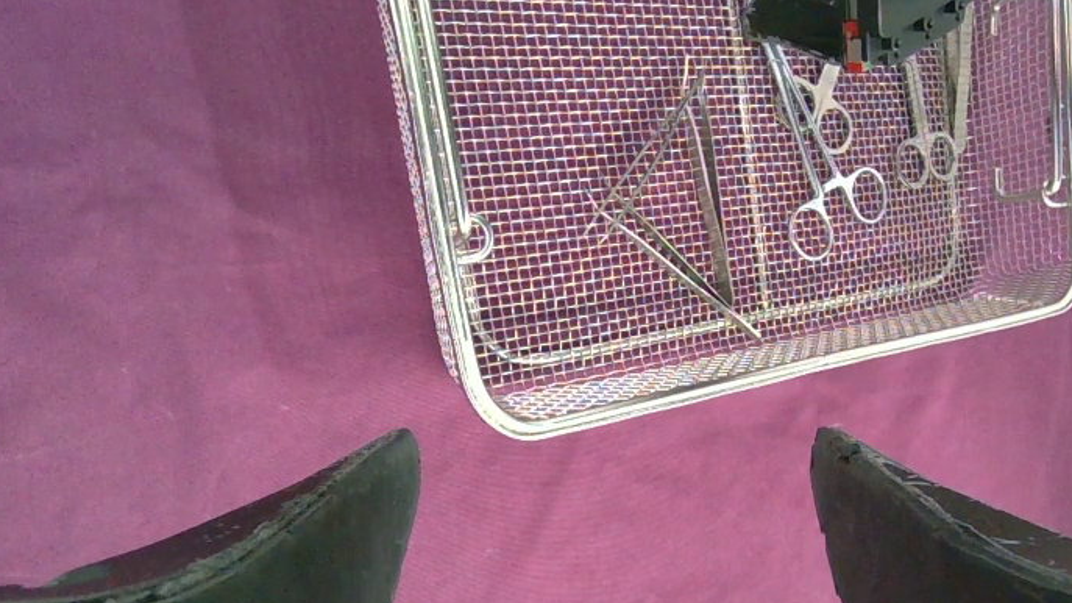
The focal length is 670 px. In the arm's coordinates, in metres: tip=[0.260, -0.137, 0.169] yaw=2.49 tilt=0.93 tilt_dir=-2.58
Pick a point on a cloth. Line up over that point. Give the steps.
Cloth: at (197, 346)
Going straight down, the gripper lands at: (502, 407)
Offset right in the picture ≈ -0.100 m
Offset up in the picture ≈ 0.022 m
Picture right, in the arm's axes = (cos(yaw), sin(yaw)) = (cos(2.49), sin(2.49)) = (-0.795, 0.606)
Picture up, in the arm's axes = (-sin(yaw), cos(yaw)) = (-0.606, -0.795)
Move = offset right · picture right + offset up · picture up = -0.100 · (-0.795, 0.606) + 0.022 · (-0.606, -0.795) = (0.066, -0.078) m
New position = tip + move = (0.260, -0.137) + (0.066, -0.078) = (0.326, -0.215) m
Distance to move = √(0.066² + (-0.078)²) = 0.102 m
Already lined up (within 0.02 m)? 0.102 ≥ 0.02, so no
